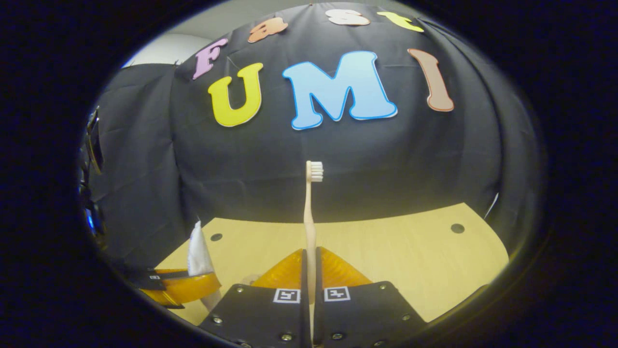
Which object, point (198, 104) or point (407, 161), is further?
point (198, 104)

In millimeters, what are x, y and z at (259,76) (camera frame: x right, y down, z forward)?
(-196, -453, 460)

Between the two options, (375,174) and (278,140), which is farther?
(278,140)

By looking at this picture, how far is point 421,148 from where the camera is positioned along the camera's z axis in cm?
39.8

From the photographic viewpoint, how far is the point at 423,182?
1.418 feet

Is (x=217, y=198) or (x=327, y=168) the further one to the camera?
(x=217, y=198)

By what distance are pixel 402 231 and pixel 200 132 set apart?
37.62 inches

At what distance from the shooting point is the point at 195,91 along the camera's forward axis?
1.733 ft

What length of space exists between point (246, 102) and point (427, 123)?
2.146ft

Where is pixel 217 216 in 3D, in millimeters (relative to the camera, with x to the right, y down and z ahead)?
(-511, 240, 731)

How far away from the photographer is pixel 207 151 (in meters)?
0.619

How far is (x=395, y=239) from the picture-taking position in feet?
1.194

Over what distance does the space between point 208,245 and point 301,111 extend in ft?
2.069

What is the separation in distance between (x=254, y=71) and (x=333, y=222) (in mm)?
756

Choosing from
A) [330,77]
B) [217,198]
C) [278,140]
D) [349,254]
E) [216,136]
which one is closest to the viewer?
[349,254]

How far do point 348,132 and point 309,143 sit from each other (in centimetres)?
13.6

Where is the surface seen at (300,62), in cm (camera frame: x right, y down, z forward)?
(-3.6, -47.0, 40.8)

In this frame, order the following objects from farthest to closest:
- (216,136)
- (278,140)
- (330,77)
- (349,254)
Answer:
1. (216,136)
2. (278,140)
3. (330,77)
4. (349,254)

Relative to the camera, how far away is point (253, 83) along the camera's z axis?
1.558ft

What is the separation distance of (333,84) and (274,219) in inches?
25.04

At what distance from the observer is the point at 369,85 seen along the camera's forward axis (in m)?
0.377

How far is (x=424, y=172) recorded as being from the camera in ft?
1.380

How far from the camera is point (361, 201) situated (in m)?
0.515
